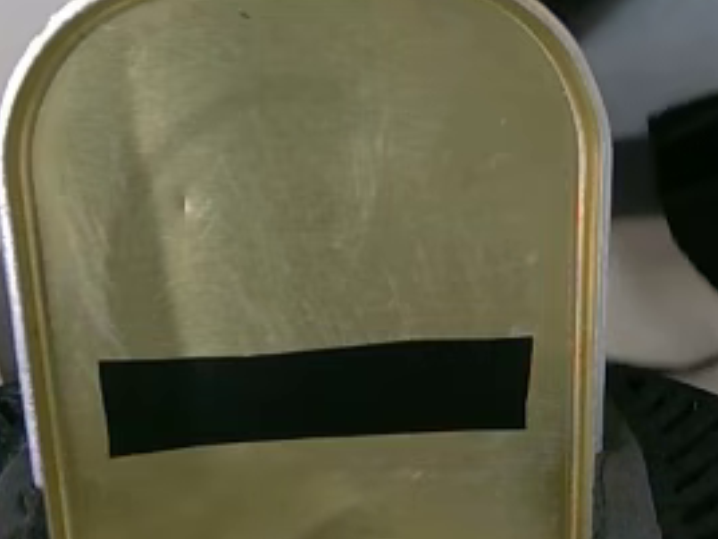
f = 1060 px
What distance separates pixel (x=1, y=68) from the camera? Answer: Around 36.8 cm.
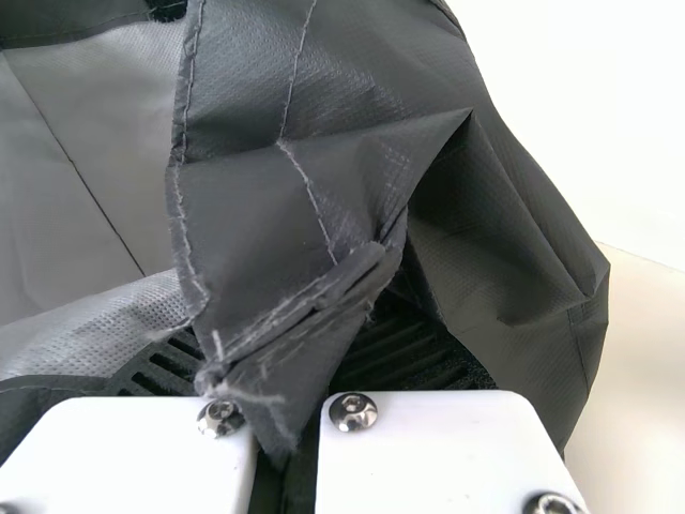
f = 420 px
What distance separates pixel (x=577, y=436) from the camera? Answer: Around 31.7 cm.
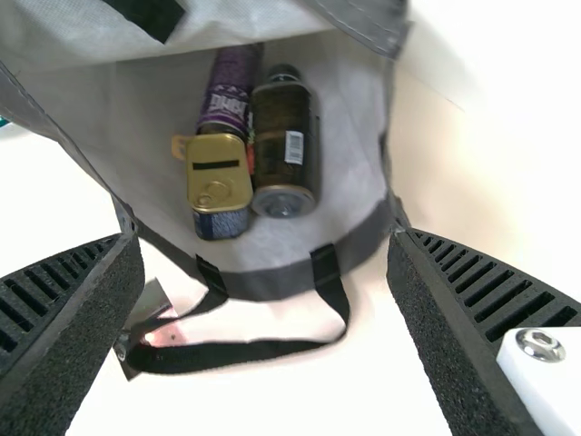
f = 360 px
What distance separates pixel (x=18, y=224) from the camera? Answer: Around 38.1 cm.
